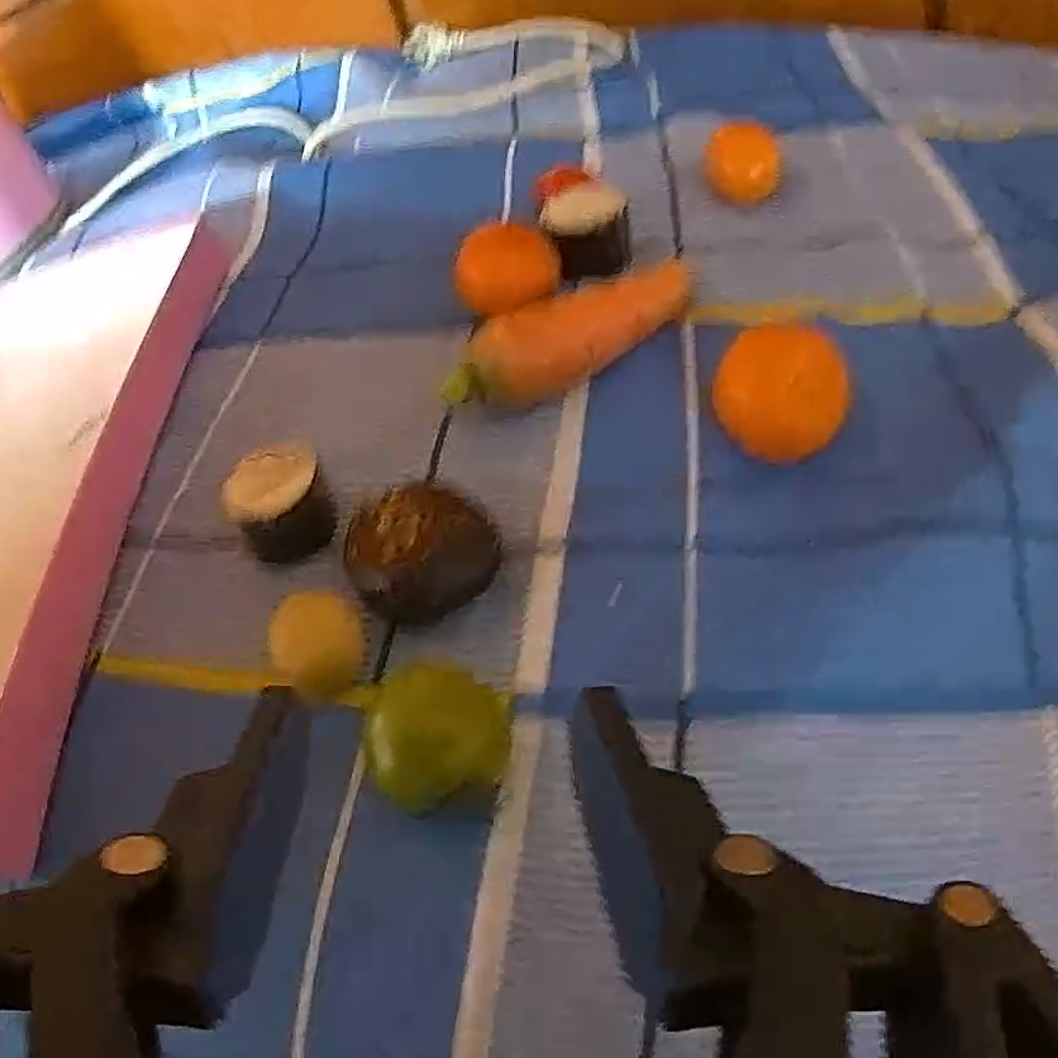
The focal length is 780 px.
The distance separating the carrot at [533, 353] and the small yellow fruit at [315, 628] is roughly 0.106 m.
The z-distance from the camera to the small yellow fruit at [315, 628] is 0.188 m.
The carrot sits 0.232 m from the camera.
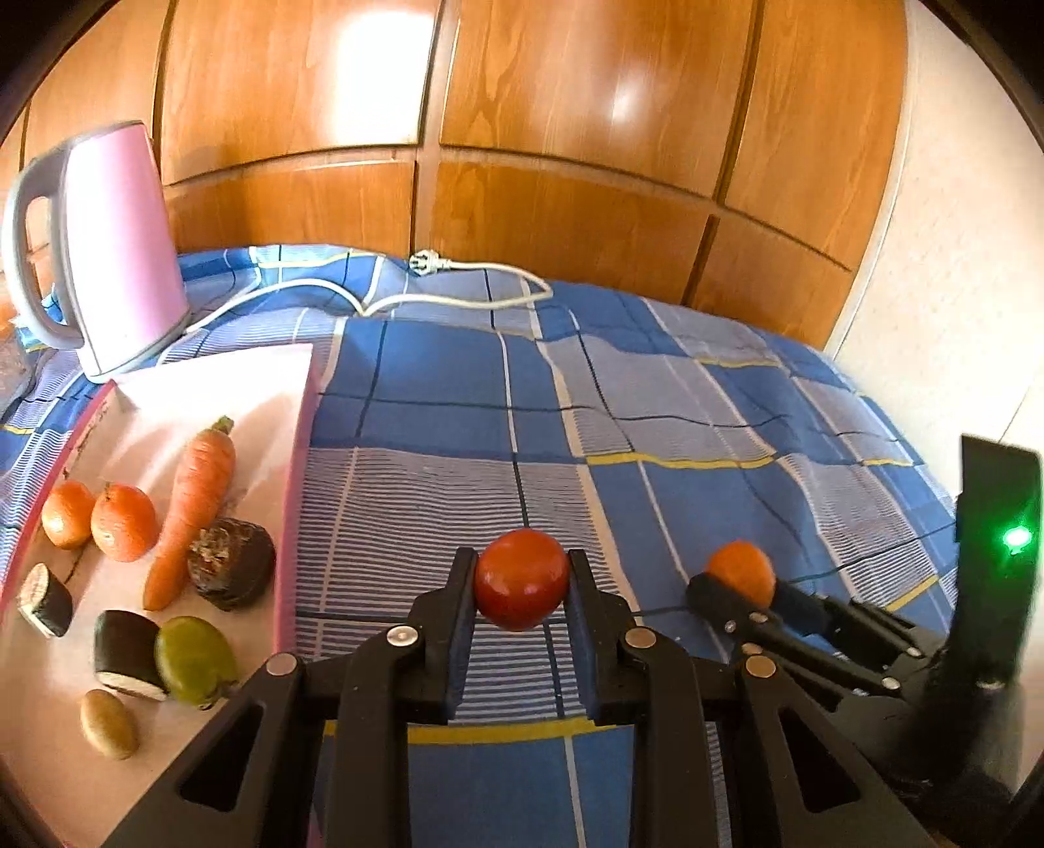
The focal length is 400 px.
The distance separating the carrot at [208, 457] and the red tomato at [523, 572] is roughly 0.163 m.
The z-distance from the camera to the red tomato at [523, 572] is 0.101 m.
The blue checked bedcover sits 0.275 m from the camera.
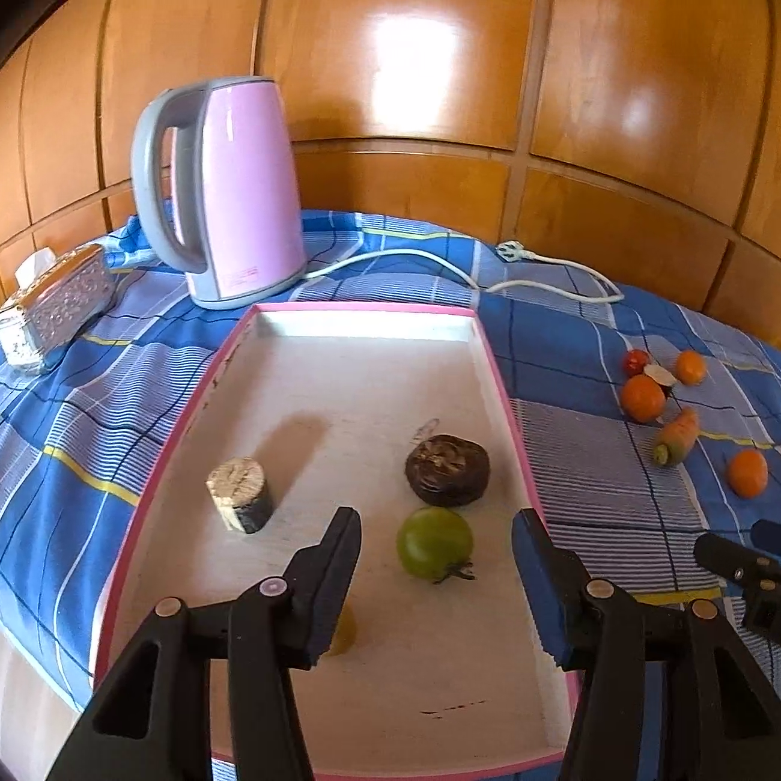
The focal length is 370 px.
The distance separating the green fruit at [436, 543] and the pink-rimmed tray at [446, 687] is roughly 0.062 m.
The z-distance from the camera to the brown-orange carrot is 0.216 m.
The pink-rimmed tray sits 0.120 m from the camera.
